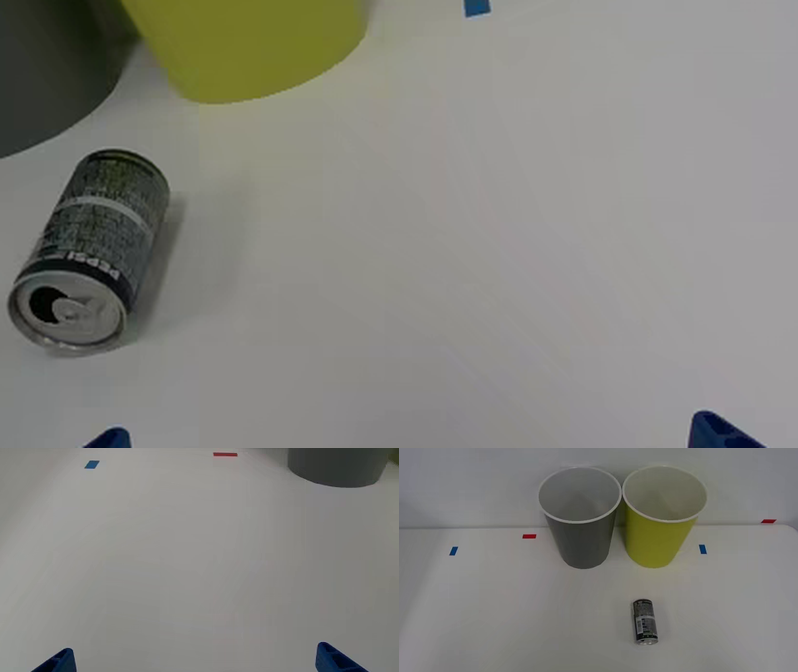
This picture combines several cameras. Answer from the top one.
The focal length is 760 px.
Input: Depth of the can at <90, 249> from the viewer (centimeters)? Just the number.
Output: 34.5
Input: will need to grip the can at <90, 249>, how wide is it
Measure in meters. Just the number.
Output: 0.052
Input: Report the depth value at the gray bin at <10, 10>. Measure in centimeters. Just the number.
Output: 50.9
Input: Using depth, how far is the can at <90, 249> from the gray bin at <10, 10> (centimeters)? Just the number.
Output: 25.8
